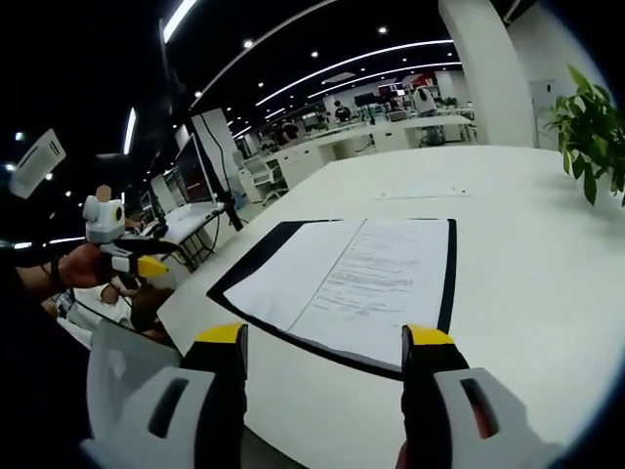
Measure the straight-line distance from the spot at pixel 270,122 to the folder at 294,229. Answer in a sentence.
The direct distance between the spot at pixel 270,122 and the folder at 294,229 works out to 19.0 ft.
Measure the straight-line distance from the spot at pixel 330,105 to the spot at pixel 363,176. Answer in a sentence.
The direct distance between the spot at pixel 330,105 and the spot at pixel 363,176 works out to 18.0 ft.
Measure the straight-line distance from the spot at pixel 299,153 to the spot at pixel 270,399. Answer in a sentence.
The direct distance between the spot at pixel 299,153 and the spot at pixel 270,399 works out to 9.3 ft.
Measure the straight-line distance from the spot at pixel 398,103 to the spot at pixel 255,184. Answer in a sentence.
The direct distance between the spot at pixel 398,103 and the spot at pixel 255,184 works out to 11.5 ft.
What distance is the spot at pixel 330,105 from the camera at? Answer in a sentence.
In camera coordinates, the spot at pixel 330,105 has a depth of 16.2 ft.
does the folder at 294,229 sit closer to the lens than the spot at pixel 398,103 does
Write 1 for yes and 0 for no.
1
